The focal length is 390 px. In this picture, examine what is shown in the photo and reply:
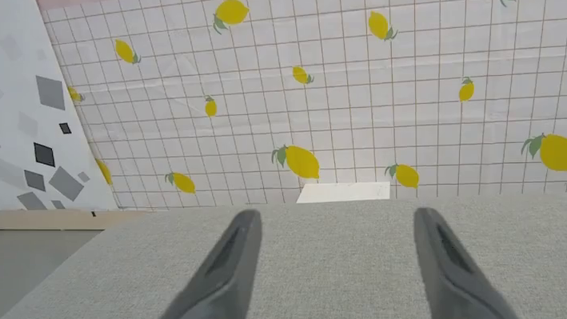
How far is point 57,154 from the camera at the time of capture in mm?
1205

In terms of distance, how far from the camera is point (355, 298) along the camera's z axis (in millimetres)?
282

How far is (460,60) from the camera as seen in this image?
0.83 metres

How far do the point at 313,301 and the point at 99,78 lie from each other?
3.182 feet

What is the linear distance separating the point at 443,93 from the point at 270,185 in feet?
1.62

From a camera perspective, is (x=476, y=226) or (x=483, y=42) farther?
(x=483, y=42)

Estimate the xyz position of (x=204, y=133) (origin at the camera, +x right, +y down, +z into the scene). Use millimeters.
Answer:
(-205, -66, 1057)

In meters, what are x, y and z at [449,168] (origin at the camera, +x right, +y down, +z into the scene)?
(0.404, 0.020, 0.928)

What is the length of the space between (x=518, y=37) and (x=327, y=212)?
0.65 metres

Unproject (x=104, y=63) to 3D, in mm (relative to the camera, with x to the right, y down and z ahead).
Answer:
(-446, -238, 1045)

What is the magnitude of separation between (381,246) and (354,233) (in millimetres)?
36

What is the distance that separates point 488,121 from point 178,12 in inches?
29.38

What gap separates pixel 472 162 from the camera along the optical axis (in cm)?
91.0

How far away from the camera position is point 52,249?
1278 mm

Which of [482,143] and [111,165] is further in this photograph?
[111,165]

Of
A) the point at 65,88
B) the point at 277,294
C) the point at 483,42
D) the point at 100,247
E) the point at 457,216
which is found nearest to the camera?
the point at 277,294

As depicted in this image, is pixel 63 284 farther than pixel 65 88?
No

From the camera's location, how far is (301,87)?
0.94 m

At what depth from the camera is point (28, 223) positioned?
136.7cm

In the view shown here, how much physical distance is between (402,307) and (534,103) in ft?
2.50

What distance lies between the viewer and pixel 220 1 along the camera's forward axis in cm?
91.1

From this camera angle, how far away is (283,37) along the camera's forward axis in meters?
0.91

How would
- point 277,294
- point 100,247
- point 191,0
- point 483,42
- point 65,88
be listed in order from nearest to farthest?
point 277,294 < point 100,247 < point 483,42 < point 191,0 < point 65,88
